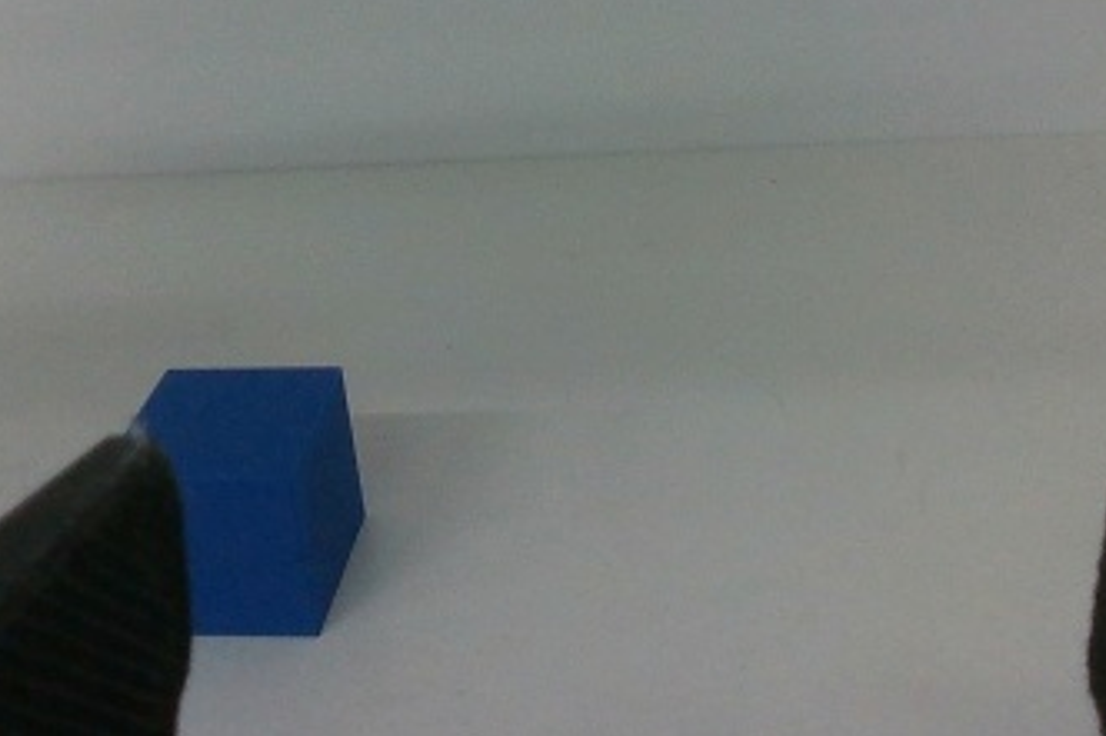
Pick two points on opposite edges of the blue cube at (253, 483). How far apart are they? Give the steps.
True span ≈ 7.0 cm
Opposite edges: (236, 371), (277, 634)
Span in the image = √((277 - 236)² + (634 - 371)²) = 266 px
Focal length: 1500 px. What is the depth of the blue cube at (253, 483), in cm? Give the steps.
Depth = focal length × true span / span in the image = 1500 × 7.0 / 266 = 39.5 cm
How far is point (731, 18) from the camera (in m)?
0.628
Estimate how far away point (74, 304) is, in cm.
57.1
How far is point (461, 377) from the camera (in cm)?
50.1
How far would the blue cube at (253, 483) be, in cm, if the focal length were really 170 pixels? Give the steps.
Depth = focal length × true span / span in the image = 170 × 7.0 / 266 = 4.5 cm
